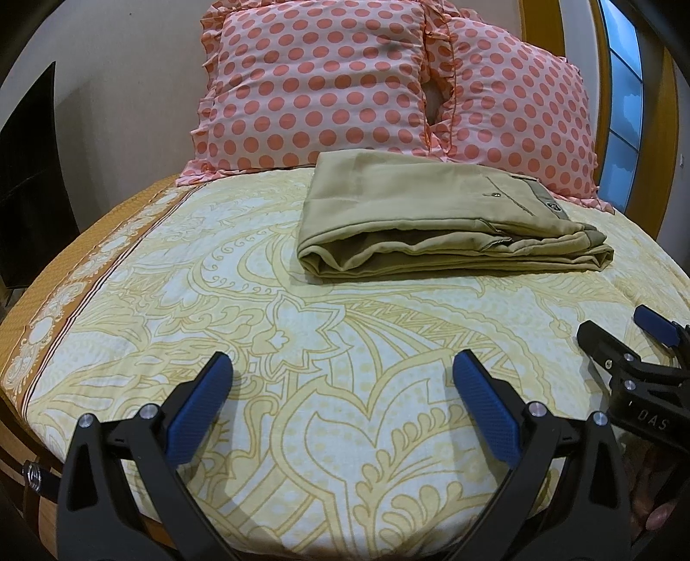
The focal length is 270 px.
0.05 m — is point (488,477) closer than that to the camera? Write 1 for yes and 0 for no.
0
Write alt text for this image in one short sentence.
Black gripper jaws with blue pads reach over a patterned bed holding a folded khaki garment and two polka-dot pillows.
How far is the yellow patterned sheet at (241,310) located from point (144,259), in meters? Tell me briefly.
It comes to 0.142 m.
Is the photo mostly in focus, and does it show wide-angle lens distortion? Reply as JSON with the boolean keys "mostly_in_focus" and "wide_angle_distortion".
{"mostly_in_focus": true, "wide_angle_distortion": true}
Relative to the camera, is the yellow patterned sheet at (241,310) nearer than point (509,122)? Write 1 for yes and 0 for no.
1
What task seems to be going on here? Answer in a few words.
Folding or handling clothing
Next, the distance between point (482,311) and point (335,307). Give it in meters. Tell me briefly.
Around 0.088 m.
